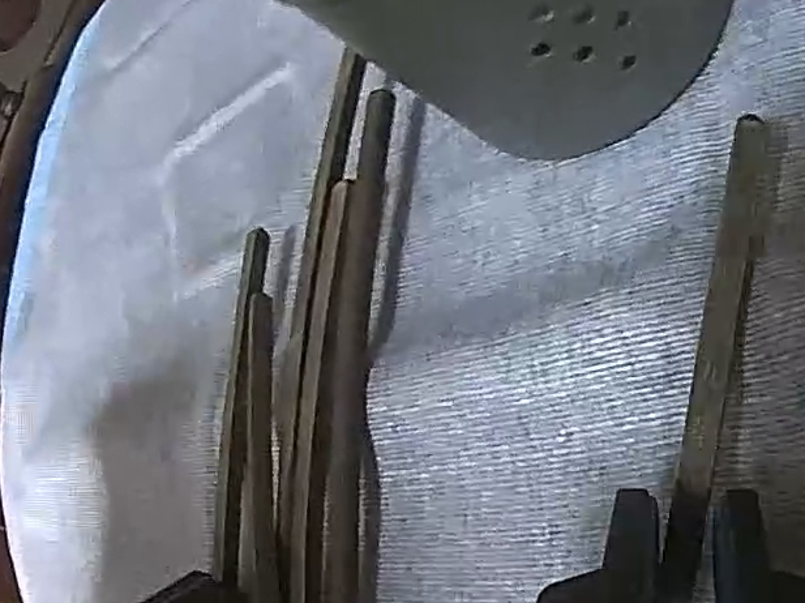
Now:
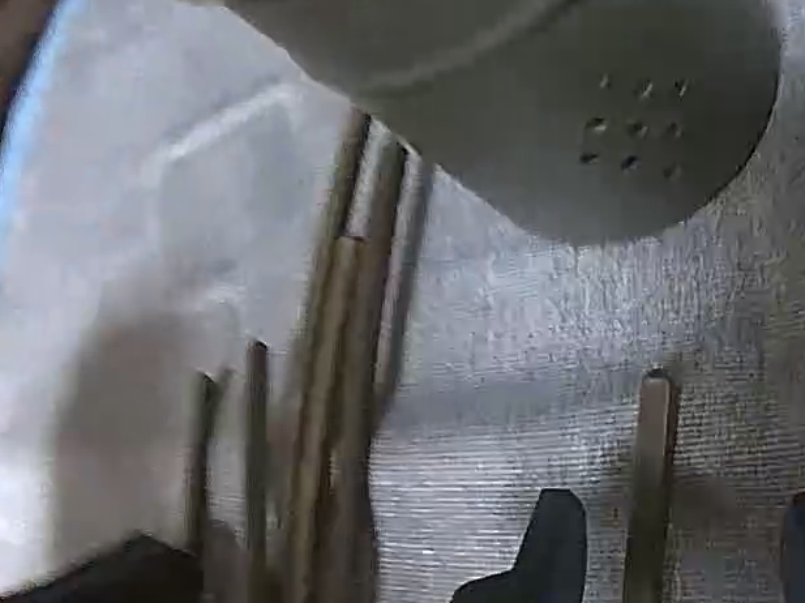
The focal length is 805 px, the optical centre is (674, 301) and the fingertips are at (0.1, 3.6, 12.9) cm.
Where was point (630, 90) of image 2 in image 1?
out of view
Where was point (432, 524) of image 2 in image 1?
[425, 444]
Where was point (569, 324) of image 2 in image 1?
[550, 233]
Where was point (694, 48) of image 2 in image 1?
out of view
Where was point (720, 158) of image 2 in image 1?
[681, 54]
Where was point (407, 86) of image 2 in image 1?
out of view
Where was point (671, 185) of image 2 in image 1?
[631, 78]
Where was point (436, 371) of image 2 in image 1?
[427, 297]
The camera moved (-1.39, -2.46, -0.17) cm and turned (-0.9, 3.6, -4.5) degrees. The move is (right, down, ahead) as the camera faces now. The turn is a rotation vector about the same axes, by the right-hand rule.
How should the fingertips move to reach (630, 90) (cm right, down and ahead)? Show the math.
In image 1: out of view, so can't triangulate
Estimated depth ≈ 13.1 cm
Right of the camera = (x - centre x) × depth / focal length = (630 - 674) × 13.1 / 805 = -0.7 cm
Down from the camera = (y - centre y) × depth / focal length = (90 - 301) × 13.1 / 805 = -3.4 cm
From the fingertips = (right, down, depth) - fingertips = (-0.7, -3.4, 13.1) - (0.1, 3.6, 12.9) = (-0.8, -7.0, 0.2) cm
If I closed now, would that point be between the fingertips? no
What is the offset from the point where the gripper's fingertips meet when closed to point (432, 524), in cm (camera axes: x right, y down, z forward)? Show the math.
In image 1: (425, 444)
Lens distortion: large, but it has little effect on this depth
Without the rotation = (425, 444) rotated by (0.9, -3.6, 4.5) degrees = (359, 412)
Shift in y = 412 - 524 = -112 px
Pixels from centre = 412 - 301 = 111 px
Depth = (focal length × move down - pixels from centre × move ahead) / shift = (805 × (-2.46) - 111 × (-0.17)) / (-112) = (-1980.3 - (-18.87)) / (-112) = -1961.43 / (-112) = 17.5 cm
Right of the camera ≈ -5.6 cm
Down from the camera ≈ 5.1 cm
From the fingertips = (right, down, depth) - fingertips = (-5.6, 5.1, 17.5) - (0.1, 3.6, 12.9) = (-5.7, 1.5, 4.6) cm
If I closed now, would that point be between the fingertips? no
